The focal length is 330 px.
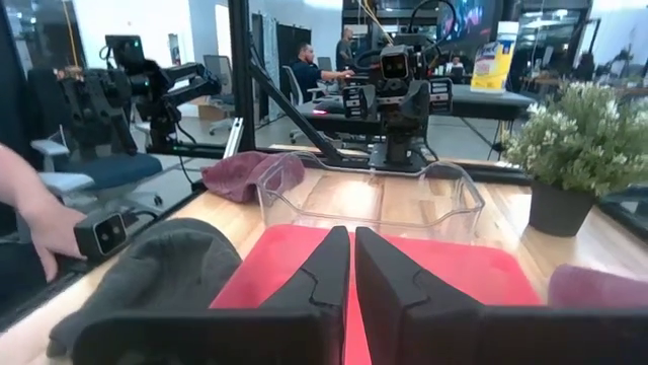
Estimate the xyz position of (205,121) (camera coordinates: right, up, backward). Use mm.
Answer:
(-1815, 990, -5137)

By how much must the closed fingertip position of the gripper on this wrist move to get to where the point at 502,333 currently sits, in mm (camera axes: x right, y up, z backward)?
(9, 2, 74)

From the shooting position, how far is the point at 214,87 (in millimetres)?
1031

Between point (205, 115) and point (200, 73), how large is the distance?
4.505 m

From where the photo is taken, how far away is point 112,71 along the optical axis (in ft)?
2.264

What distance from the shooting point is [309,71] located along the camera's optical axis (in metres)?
3.957

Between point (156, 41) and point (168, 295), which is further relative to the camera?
point (156, 41)

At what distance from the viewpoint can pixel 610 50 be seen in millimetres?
3913

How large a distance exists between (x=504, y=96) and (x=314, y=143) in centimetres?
63.0

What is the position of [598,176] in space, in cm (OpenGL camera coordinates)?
(35.3, 1.0, -41.3)

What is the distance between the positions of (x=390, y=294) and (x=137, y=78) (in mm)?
854

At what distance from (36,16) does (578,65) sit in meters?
6.497

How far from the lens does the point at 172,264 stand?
35.0 cm

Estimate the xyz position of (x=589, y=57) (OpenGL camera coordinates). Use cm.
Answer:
(335.7, 158.8, -406.8)

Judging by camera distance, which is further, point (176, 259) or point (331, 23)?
point (331, 23)

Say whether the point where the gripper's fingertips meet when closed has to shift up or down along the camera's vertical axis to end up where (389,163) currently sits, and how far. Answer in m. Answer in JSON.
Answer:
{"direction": "up", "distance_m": 0.065}

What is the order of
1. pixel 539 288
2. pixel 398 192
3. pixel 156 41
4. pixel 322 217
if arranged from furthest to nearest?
pixel 156 41 → pixel 398 192 → pixel 322 217 → pixel 539 288

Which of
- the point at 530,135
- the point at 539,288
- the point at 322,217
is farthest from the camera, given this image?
the point at 322,217

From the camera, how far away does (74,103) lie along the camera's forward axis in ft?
2.293

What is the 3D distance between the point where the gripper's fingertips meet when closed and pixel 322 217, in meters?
0.436

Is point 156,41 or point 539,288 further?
point 156,41

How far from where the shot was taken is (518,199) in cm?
62.5

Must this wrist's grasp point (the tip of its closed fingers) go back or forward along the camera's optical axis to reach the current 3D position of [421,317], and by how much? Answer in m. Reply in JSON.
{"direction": "back", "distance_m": 0.054}

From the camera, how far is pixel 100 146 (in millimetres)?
2234

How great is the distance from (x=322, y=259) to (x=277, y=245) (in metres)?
0.267

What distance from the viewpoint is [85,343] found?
0.116ft

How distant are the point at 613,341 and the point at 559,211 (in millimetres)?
543
